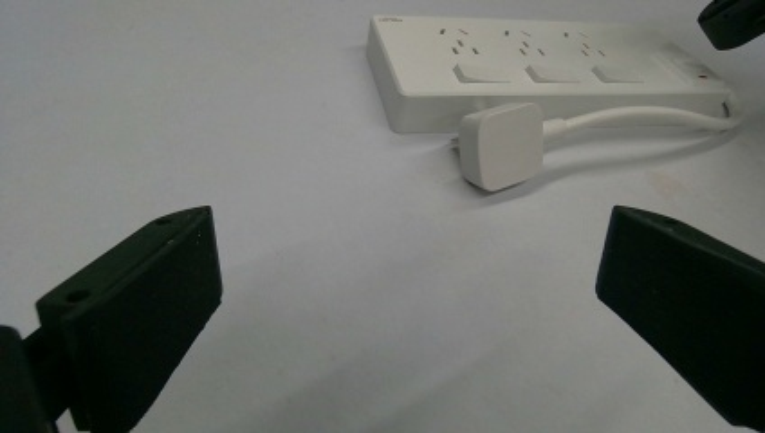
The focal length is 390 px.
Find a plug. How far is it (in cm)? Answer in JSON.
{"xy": [500, 130], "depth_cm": 17.2}
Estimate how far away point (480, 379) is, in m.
0.13
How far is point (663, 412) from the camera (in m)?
0.13
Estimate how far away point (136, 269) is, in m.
0.06
